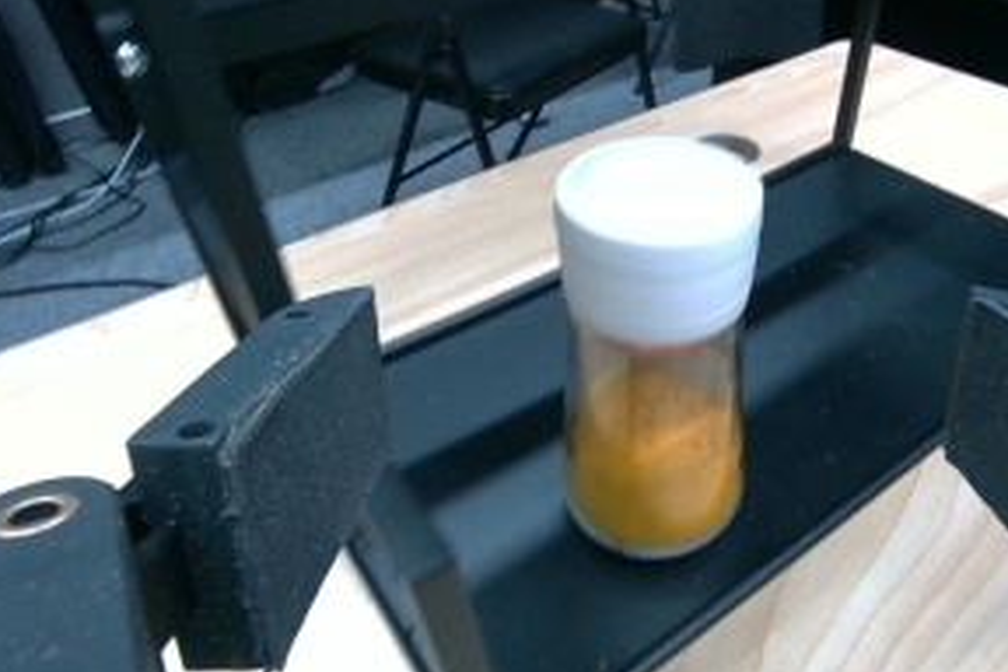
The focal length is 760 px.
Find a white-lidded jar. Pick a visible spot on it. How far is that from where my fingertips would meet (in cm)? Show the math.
Where the fingertips would meet: pixel (678, 372), depth ≈ 11.2 cm
White-lidded jar: pixel (656, 204), depth ≈ 19.6 cm
Ahead = object depth − fingertip depth = 19.6 − 11.2 = 8.4 cm
Right of the fingertips ≈ 0.2 cm
Down from the fingertips ≈ -3.8 cm
Total distance = √(ahead² + right² + down²) = √(8.4² + 0.2² + (-3.8)²) = 9.2 cm
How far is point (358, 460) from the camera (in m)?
0.10
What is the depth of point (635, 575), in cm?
26.9
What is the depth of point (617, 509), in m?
0.25
